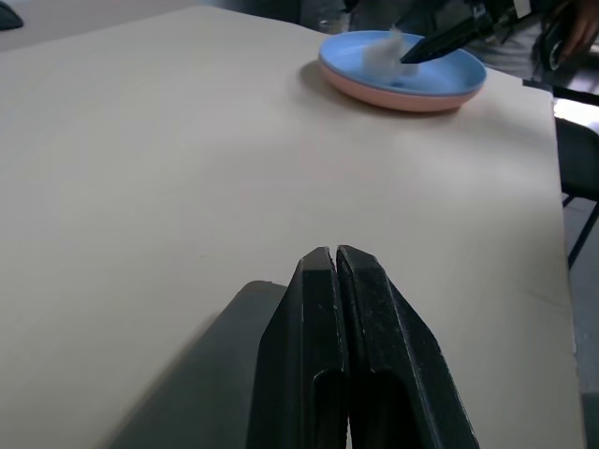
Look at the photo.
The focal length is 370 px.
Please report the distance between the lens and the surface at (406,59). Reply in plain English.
Looks like 39.6 cm.
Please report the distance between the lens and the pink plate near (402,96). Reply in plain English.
Looks like 35.4 cm.
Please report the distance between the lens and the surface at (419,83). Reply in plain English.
Looks like 42.4 cm.
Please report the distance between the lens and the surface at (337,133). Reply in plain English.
Looks like 33.5 cm.
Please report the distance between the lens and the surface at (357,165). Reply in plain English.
Looks like 29.8 cm.
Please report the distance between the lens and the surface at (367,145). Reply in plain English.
Looks like 32.3 cm.
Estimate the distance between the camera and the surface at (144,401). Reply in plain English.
Its depth is about 14.7 cm.
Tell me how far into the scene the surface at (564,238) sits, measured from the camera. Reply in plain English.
About 25.6 cm from the camera.
